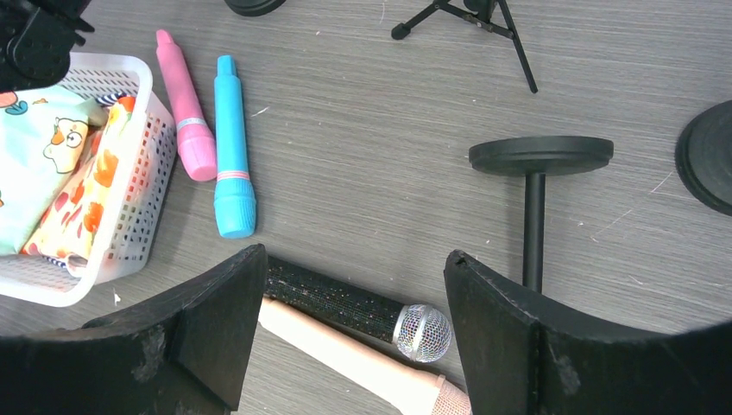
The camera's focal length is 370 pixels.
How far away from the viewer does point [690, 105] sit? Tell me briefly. The distance from the camera to point [690, 105] is 349 mm.
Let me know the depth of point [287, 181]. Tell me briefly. Point [287, 181] is at a depth of 435 mm.
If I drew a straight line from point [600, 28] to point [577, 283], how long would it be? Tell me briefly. A straight line from point [600, 28] to point [577, 283] would be 263 mm long.
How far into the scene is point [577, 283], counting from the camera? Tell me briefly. Point [577, 283] sits 342 mm from the camera.
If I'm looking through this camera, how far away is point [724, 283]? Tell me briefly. Seen from the camera, point [724, 283] lies at a depth of 315 mm.
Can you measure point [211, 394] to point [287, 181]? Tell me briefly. The 3D distance between point [211, 394] and point [287, 181] comes to 351 mm.
